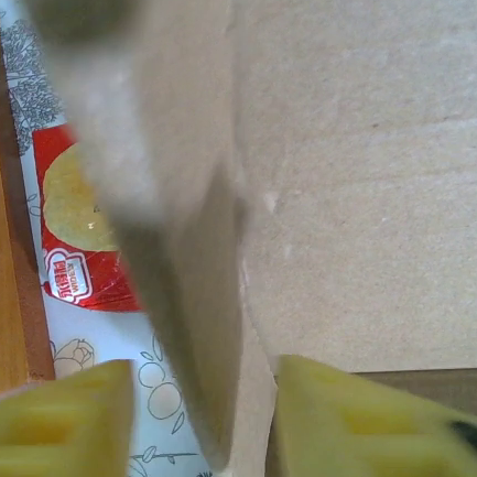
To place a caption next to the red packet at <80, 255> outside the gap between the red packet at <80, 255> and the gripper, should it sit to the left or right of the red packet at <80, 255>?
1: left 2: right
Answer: 1
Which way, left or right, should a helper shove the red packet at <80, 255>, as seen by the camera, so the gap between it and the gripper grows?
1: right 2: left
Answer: 2
